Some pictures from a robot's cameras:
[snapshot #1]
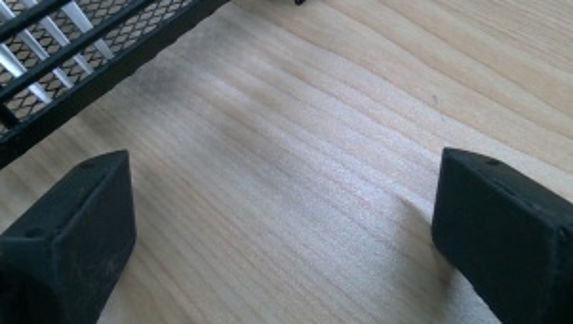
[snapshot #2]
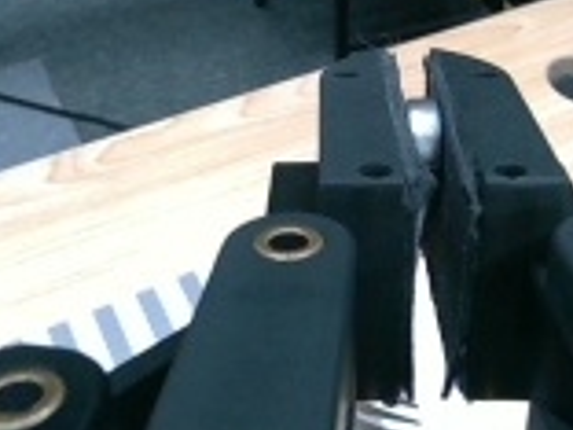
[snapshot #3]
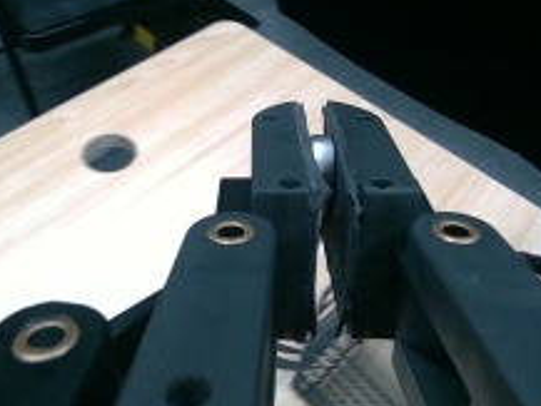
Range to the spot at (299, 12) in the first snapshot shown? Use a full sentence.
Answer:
The image puts the spot at (299, 12) in the first snapshot shown at a depth of 143mm.
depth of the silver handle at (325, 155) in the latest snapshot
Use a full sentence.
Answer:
From where the picture was taken, the silver handle at (325, 155) in the latest snapshot is about 103mm away.
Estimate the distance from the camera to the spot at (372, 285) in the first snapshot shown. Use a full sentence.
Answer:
From the look of it, the spot at (372, 285) in the first snapshot shown is 105mm from the camera.
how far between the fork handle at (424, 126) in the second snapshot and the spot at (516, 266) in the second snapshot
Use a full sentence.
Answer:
The straight-line distance between the fork handle at (424, 126) in the second snapshot and the spot at (516, 266) in the second snapshot is 24mm.
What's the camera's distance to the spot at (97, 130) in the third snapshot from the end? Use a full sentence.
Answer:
From where the picture was taken, the spot at (97, 130) in the third snapshot from the end is about 117mm away.
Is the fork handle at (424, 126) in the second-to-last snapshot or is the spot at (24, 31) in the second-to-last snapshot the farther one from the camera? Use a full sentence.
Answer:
In terms of distance to the camera, between the fork handle at (424, 126) in the second-to-last snapshot and the spot at (24, 31) in the second-to-last snapshot the larger belongs to the spot at (24, 31) in the second-to-last snapshot.
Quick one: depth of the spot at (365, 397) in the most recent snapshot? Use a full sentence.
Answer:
The spot at (365, 397) in the most recent snapshot lies at roughly 396mm from the camera.
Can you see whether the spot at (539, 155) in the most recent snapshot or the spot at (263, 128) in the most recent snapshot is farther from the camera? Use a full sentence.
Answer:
Between the spot at (539, 155) in the most recent snapshot and the spot at (263, 128) in the most recent snapshot, the one lying at greater depth is the spot at (539, 155) in the most recent snapshot.
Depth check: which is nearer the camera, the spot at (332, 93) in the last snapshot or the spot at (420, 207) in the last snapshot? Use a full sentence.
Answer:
For the spot at (332, 93) in the last snapshot versus the spot at (420, 207) in the last snapshot, closer to the camera is the spot at (420, 207) in the last snapshot.
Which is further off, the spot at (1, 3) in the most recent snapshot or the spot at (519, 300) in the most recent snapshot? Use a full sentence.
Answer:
When the spot at (1, 3) in the most recent snapshot and the spot at (519, 300) in the most recent snapshot are compared by camera distance, the farther is the spot at (1, 3) in the most recent snapshot.
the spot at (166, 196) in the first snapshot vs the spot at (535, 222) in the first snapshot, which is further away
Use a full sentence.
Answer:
Checking the spot at (166, 196) in the first snapshot against the spot at (535, 222) in the first snapshot, the farther from the camera turns out to be the spot at (166, 196) in the first snapshot.
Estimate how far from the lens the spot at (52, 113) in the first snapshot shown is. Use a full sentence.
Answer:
The spot at (52, 113) in the first snapshot shown has a depth from the camera of 82mm.
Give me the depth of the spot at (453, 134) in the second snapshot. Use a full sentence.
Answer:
Along the camera's viewing axis, the spot at (453, 134) in the second snapshot is 94mm out.
